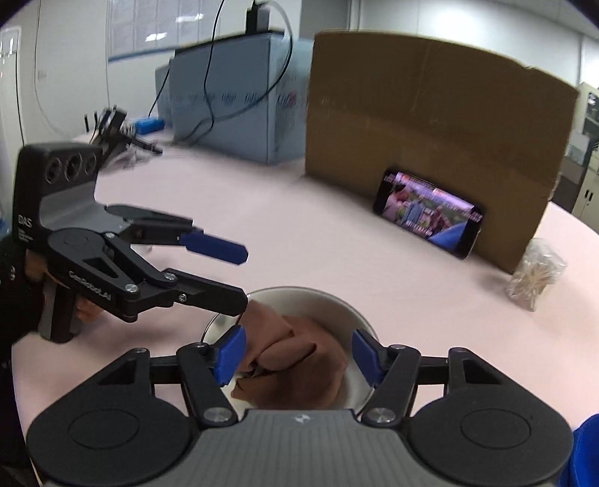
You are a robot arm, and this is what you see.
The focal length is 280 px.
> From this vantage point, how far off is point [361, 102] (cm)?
40.2 centimeters
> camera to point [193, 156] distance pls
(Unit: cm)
66.5 centimeters
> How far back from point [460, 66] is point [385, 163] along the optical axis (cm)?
16.4 centimeters
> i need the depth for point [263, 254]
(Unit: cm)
35.0 centimeters
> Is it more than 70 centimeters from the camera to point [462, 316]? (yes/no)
no
